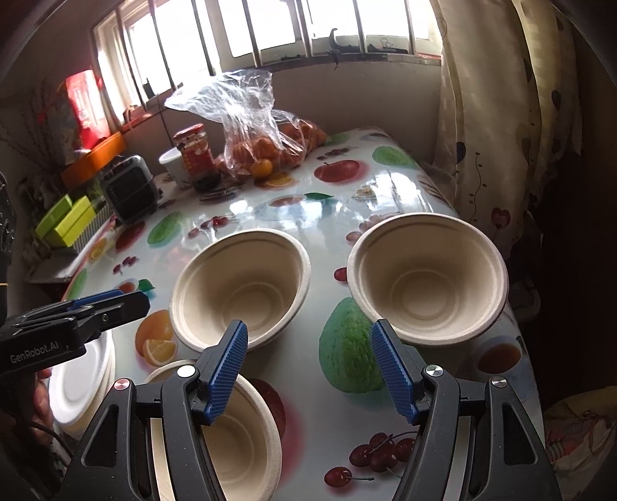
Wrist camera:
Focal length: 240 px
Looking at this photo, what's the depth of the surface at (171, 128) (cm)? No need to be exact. About 58 centimeters.
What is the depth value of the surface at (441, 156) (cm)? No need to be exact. About 55 centimeters.
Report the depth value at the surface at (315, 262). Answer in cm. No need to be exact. Estimated at 26 centimeters.
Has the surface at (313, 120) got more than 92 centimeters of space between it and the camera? no
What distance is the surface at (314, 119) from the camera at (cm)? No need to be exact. Around 55 centimeters.
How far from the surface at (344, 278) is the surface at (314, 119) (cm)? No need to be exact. Just about 50 centimeters.
